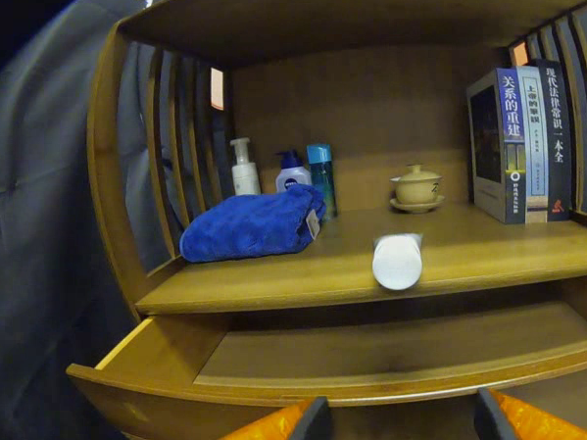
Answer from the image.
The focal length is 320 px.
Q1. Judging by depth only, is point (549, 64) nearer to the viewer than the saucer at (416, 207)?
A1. Yes

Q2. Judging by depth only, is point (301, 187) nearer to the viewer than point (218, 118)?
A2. Yes

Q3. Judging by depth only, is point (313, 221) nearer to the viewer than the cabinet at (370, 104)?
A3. Yes

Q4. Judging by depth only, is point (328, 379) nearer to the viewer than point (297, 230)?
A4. Yes

